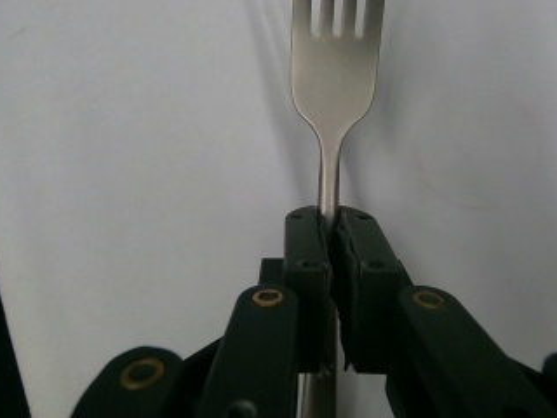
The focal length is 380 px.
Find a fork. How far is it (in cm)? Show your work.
Position in the image: (333, 58)
Endpoints: (327, 227), (337, 35)
Size in pixels = √((337 − 327)² + (227 − 35)²) = 192 px
Real size ≈ 4.7 cm
Depth = focal length × real size / size in pixels = 380 × 4.7 / 192 = 9.3 cm
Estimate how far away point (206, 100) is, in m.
0.129
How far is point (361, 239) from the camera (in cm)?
8.3
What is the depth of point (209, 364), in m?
0.064
